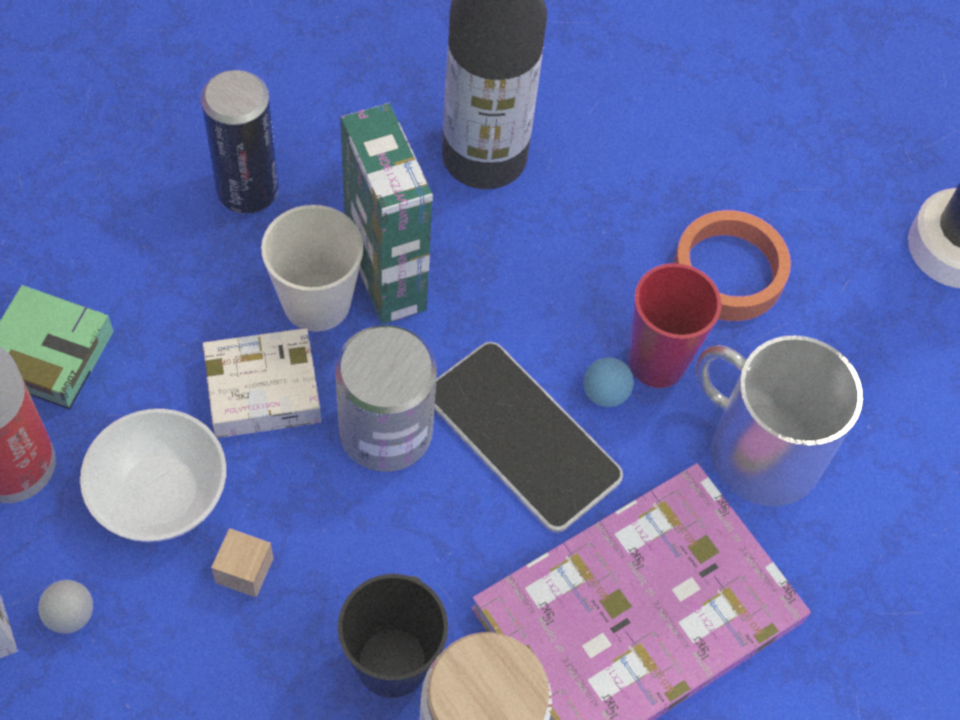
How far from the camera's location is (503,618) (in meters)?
1.118

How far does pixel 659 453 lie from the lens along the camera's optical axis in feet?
3.989

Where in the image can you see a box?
(53, 343)

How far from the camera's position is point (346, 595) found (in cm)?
114.5

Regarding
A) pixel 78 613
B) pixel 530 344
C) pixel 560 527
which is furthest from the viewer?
pixel 530 344

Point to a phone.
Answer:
(525, 437)

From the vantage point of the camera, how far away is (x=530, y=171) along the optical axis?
1339 mm

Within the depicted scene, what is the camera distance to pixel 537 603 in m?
1.125

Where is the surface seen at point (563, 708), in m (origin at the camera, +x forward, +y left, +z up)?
(1.089, -0.060, -0.249)

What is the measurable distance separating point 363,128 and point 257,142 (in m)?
0.118

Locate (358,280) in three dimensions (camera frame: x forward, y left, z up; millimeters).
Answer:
(1276, 102, 67)

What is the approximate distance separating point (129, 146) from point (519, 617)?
54.3 centimetres

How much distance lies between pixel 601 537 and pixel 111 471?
0.378 metres

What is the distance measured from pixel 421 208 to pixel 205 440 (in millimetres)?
245

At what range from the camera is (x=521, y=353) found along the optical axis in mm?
1252

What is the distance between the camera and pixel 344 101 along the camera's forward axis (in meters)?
1.363

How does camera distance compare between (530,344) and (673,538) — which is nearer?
(673,538)

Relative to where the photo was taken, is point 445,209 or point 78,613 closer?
point 78,613

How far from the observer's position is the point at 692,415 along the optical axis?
123.4 centimetres
